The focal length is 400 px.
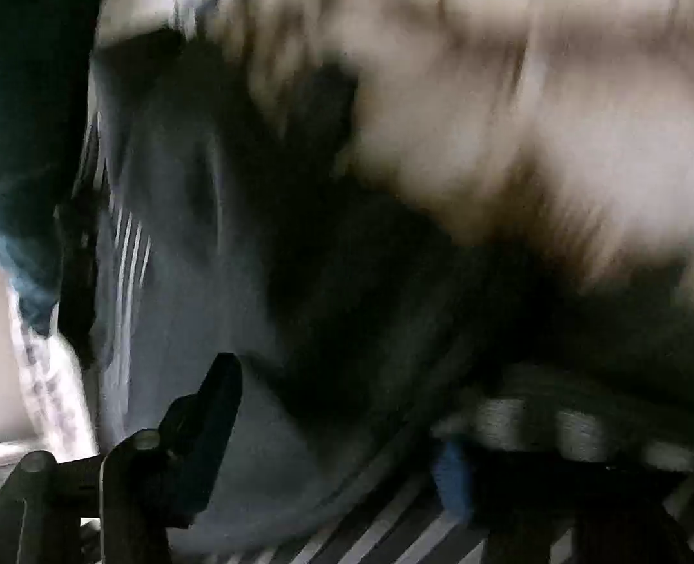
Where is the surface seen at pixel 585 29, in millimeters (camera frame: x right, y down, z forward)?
(58, -59, 68)

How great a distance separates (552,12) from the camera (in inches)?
2.82

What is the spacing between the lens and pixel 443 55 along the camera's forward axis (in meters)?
0.092

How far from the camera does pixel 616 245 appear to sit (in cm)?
7.1

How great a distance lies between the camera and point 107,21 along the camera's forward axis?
28.5cm

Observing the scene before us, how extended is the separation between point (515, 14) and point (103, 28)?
0.416 m

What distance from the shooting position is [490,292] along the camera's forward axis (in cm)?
8.0

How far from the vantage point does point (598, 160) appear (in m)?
0.072

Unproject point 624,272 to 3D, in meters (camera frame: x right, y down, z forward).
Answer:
(0.060, -0.001, 0.070)

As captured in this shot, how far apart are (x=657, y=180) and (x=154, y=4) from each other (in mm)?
305

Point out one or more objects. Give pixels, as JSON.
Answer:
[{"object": "dark striped garment", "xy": [366, 552]}]

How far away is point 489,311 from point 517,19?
7.4 cm

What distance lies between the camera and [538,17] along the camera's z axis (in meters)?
0.074

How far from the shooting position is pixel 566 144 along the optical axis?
0.248 ft

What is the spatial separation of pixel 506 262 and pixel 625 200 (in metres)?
0.031
